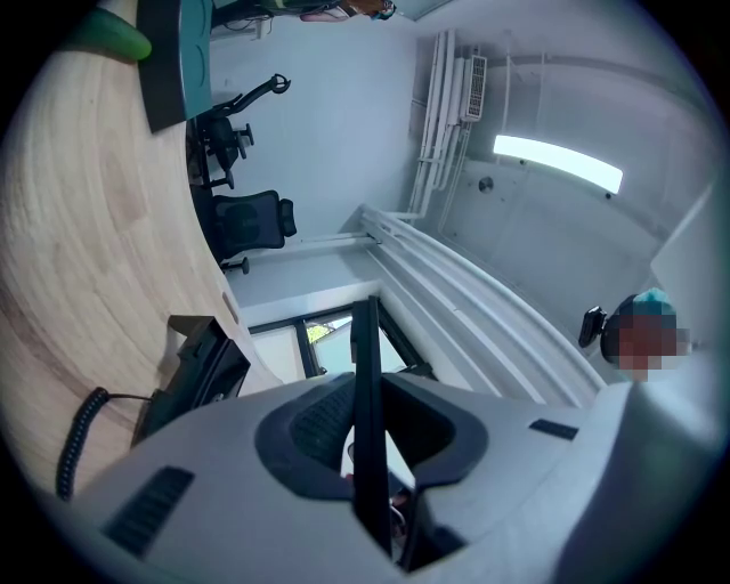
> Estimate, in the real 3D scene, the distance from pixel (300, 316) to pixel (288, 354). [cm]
Roughly 37.4 centimeters.
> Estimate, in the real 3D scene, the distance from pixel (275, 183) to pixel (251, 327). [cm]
Roughly 157.9 centimeters.
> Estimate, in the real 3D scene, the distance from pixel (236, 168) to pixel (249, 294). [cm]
Roughly 138.1 centimeters.
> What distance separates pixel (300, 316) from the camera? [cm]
Roughly 156.8 centimeters.
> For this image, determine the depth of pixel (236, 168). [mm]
Roughly 1350 millimeters.
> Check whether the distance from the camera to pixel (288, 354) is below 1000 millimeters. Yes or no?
No.
